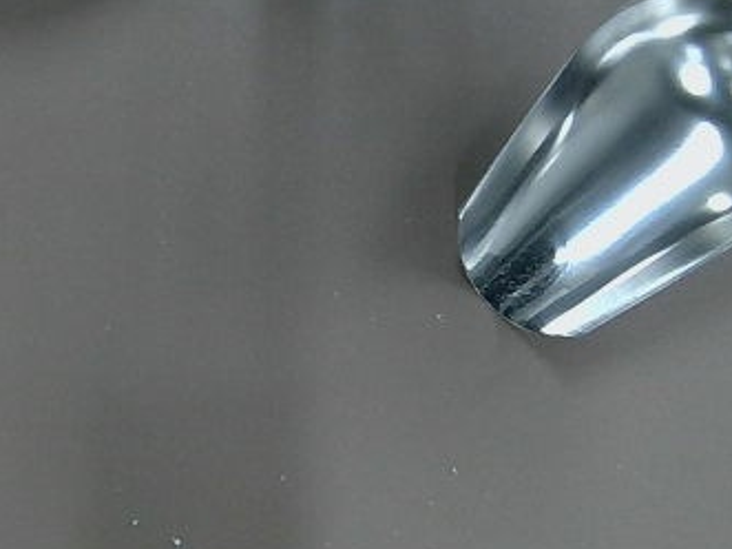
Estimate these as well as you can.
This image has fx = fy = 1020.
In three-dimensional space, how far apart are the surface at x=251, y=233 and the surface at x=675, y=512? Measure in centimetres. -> 20.8cm
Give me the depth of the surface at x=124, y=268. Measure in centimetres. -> 43.7cm
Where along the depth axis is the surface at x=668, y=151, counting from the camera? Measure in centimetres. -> 41.8cm
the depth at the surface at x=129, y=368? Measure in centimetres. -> 43.0cm
